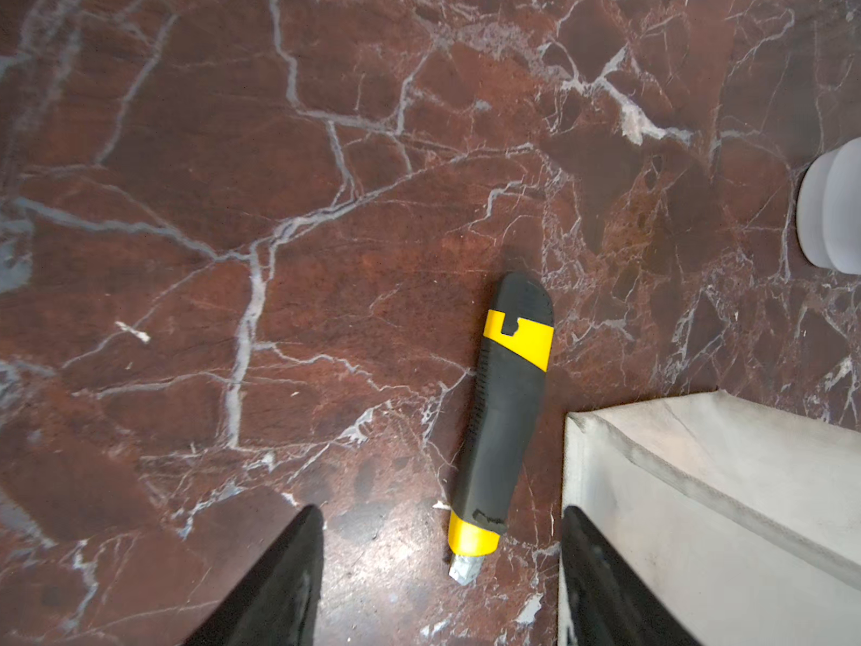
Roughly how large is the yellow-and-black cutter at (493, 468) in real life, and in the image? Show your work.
Actual size ≈ 16.0 cm
Edges: (473, 579), (528, 278)
Apparent size = √((528 − 473)² + (579 − 278)²) = 306 px
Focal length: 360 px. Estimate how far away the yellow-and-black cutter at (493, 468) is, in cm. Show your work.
Distance from the camera = focal length × actual size ÷ apparent size = 360 × 16.0 ÷ 306 = 18.8 cm
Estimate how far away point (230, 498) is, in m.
0.157
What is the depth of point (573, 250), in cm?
21.7
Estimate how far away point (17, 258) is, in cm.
12.5
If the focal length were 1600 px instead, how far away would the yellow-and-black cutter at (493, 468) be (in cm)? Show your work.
Distance from the camera = focal length × actual size ÷ apparent size = 1600 × 16.0 ÷ 306 = 83.7 cm
